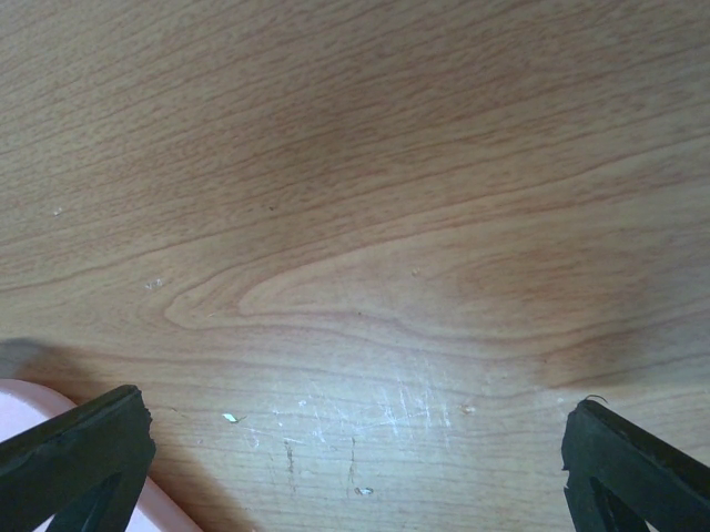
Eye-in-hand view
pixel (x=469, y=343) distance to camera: 110mm
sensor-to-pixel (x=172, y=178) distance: 119mm
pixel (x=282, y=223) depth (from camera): 114mm
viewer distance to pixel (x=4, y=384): 144mm
